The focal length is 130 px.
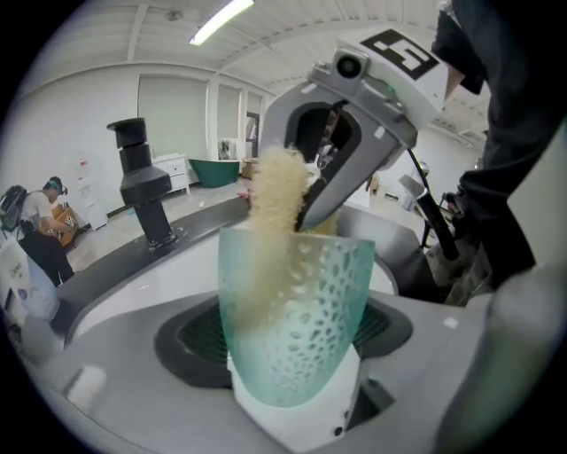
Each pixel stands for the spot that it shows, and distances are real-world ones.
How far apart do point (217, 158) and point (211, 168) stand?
2.798 ft

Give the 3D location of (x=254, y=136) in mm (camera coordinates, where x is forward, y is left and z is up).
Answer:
(3840, 1030, 2920)

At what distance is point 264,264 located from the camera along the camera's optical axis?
4.6 cm

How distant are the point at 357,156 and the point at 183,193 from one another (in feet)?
10.273

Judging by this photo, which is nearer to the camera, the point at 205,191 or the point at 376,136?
the point at 376,136

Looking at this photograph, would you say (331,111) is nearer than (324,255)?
No

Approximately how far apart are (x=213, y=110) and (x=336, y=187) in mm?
4012

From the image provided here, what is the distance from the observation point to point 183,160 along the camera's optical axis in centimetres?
201.9

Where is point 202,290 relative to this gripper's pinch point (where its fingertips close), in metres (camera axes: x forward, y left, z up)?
(0.040, 0.119, -0.033)

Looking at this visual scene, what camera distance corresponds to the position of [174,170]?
194.5 cm

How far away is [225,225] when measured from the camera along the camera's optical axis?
25.2 cm

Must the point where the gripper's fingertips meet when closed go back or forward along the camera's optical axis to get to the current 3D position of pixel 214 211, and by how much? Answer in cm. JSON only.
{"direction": "forward", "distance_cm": 17.7}

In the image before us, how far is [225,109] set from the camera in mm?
2640

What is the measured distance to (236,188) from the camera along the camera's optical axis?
2742 mm

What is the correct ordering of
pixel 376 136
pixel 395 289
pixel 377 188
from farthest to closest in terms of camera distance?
pixel 377 188 > pixel 395 289 > pixel 376 136

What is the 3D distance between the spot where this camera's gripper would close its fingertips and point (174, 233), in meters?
0.231

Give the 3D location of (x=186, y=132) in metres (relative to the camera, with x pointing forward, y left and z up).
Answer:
(2.186, 2.216, 2.078)

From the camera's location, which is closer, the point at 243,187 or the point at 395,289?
the point at 395,289

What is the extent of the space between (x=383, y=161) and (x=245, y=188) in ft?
9.710

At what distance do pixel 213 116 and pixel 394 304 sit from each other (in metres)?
4.034

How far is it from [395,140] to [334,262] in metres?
0.100

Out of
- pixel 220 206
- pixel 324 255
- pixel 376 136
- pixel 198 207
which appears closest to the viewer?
pixel 324 255

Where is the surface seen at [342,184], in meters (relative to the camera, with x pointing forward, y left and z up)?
(0.074, -0.033, 0.024)

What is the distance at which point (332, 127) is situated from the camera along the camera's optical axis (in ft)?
0.309

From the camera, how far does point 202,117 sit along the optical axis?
2.291m

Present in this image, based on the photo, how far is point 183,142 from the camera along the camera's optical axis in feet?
7.360

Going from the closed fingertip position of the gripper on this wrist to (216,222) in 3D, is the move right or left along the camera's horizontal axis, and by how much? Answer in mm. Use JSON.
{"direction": "left", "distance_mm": 150}
